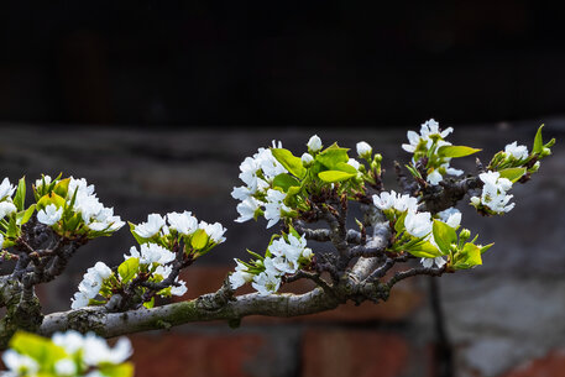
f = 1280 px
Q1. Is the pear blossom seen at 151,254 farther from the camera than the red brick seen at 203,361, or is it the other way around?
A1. red brick

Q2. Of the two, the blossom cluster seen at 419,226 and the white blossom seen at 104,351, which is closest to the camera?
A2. white blossom

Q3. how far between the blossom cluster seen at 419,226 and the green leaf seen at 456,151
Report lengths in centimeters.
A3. 11.0

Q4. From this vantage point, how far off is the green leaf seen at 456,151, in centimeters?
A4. 101.1

